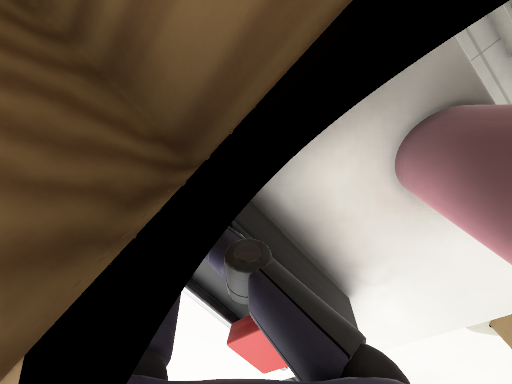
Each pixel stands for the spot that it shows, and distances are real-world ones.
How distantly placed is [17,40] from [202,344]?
0.307 meters

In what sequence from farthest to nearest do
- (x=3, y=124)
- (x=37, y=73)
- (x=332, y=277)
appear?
(x=332, y=277) → (x=37, y=73) → (x=3, y=124)

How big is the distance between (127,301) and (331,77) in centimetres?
5.1

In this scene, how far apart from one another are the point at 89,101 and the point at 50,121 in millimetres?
27

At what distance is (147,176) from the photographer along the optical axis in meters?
0.103

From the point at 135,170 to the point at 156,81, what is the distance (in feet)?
0.197

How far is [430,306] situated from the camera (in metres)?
0.162

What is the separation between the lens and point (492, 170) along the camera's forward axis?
65 millimetres

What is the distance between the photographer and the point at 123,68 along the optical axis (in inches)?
4.69

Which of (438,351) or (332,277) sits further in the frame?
(438,351)

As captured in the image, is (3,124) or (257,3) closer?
(3,124)

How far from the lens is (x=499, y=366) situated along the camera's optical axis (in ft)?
4.108

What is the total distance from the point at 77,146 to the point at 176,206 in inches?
1.94

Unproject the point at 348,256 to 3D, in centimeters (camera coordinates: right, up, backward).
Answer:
(7.4, -5.2, -15.6)

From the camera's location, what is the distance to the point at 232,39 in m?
0.104

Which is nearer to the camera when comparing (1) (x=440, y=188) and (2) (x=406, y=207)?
(1) (x=440, y=188)

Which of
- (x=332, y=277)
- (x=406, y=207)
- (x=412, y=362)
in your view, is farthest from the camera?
(x=412, y=362)

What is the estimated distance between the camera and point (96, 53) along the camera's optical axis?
11.8cm

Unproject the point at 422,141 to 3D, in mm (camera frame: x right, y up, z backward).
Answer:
(87, 26, -101)

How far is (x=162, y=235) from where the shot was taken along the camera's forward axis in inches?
2.54

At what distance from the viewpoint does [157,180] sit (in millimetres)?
106

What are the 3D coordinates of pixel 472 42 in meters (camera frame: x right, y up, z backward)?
(0.838, 0.579, -0.749)

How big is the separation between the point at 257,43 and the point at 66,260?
12.6cm
